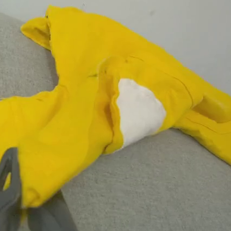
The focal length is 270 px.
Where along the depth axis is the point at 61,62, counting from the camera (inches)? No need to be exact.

It's about 9 in away.

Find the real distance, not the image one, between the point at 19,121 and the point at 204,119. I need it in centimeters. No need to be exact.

approx 22 cm

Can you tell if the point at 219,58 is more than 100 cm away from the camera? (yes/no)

No

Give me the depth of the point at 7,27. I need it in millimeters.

Approximately 259 mm.

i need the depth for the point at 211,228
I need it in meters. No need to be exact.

Around 0.21 m.

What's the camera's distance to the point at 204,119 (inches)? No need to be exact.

I'd say 12 in.

